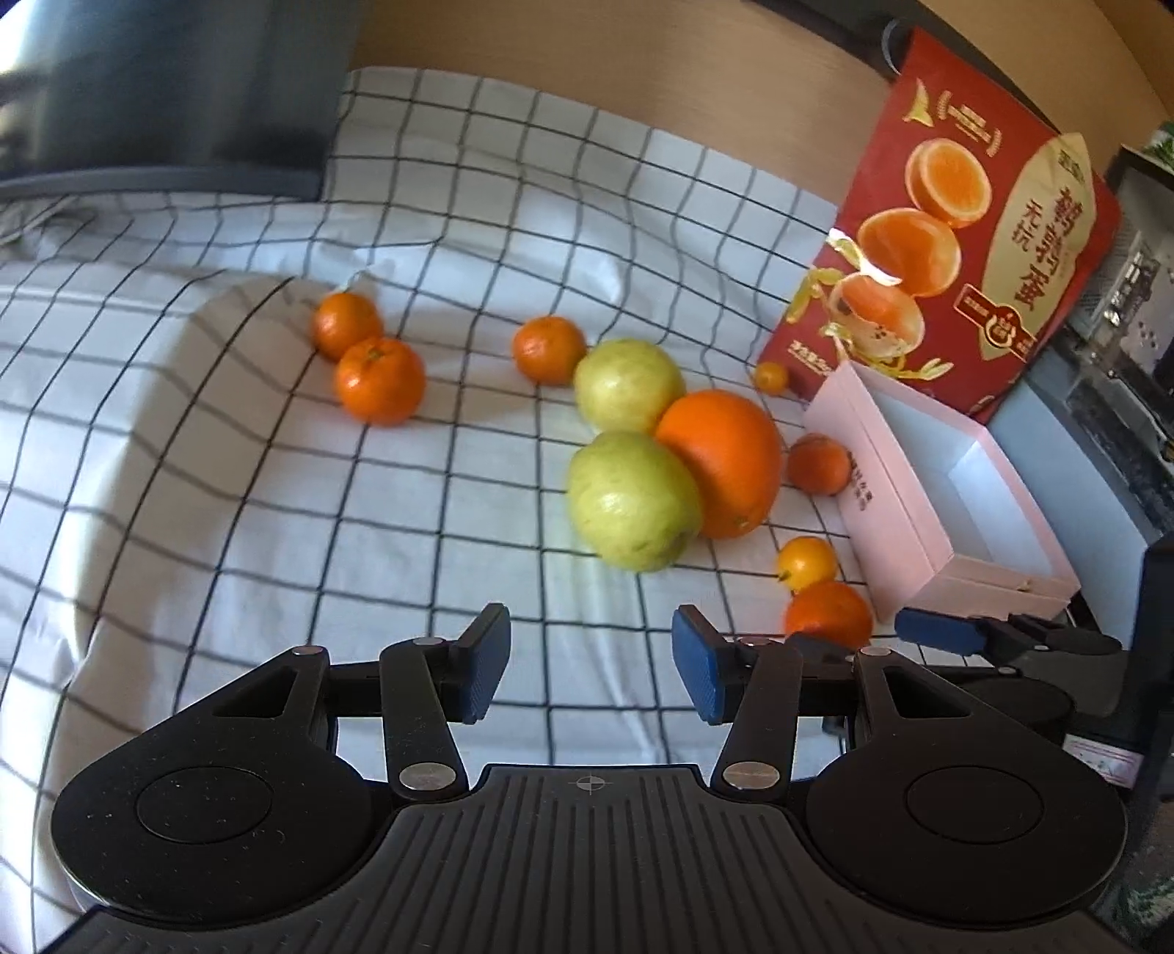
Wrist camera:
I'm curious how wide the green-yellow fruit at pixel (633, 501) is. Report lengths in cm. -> 6.4cm.
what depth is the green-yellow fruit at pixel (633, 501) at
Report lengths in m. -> 0.226m.
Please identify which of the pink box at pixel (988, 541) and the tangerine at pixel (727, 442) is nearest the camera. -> The tangerine.
